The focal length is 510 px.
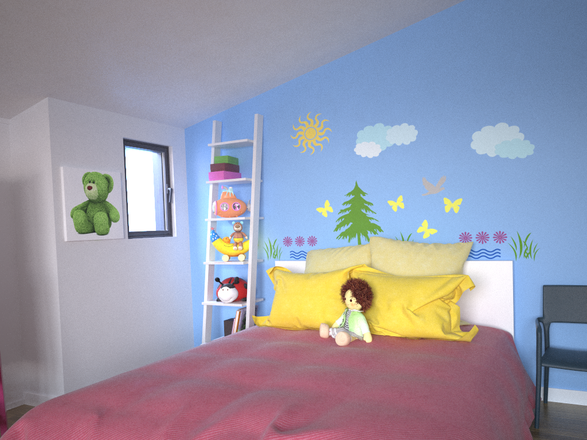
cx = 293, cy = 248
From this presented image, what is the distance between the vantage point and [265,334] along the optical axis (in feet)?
9.05

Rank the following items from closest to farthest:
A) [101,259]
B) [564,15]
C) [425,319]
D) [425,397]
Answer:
[425,397] < [425,319] < [564,15] < [101,259]

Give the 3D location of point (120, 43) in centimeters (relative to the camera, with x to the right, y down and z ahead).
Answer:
(-87, -103, 255)

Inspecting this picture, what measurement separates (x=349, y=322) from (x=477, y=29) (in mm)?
1878

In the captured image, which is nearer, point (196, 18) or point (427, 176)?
point (196, 18)

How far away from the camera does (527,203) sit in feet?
9.49

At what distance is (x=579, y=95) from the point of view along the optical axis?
2.75m

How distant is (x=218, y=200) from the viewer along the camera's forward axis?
359cm

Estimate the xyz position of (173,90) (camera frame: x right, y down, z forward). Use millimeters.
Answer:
(-766, -1007, 3253)

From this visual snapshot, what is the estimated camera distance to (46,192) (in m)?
2.98

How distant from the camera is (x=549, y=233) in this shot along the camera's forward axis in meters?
2.85

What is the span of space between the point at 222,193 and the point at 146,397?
2.00 metres

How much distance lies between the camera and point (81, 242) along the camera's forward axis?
3122mm

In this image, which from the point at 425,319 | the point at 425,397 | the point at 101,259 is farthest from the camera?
the point at 101,259

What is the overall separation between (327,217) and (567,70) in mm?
1635

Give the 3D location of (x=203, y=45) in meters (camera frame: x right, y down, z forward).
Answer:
(-0.49, -1.11, 2.77)

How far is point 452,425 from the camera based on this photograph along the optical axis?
1540mm

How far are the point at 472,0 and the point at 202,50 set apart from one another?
160cm

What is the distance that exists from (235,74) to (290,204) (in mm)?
947

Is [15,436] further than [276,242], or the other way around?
[276,242]

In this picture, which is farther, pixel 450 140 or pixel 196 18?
pixel 450 140

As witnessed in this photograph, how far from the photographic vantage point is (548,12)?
9.17ft

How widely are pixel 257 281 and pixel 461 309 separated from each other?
147cm
